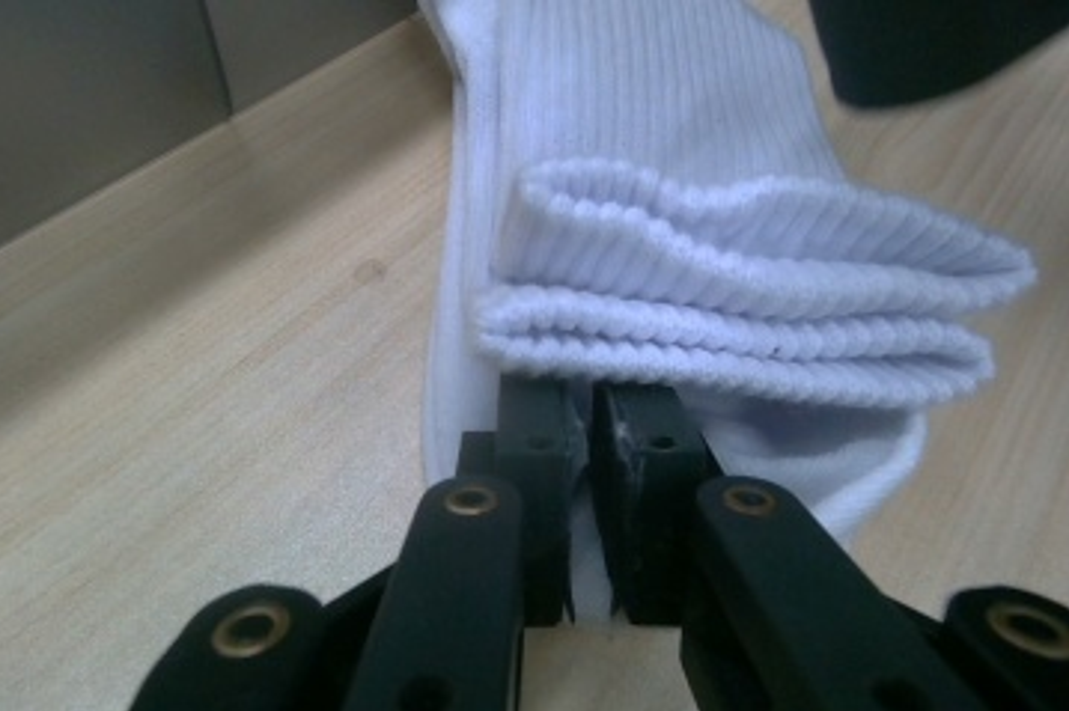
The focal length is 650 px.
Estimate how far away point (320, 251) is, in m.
0.132
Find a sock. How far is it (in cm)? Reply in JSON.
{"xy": [671, 254], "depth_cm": 7.8}
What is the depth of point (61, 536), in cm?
9.9
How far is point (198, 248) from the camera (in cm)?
12.8
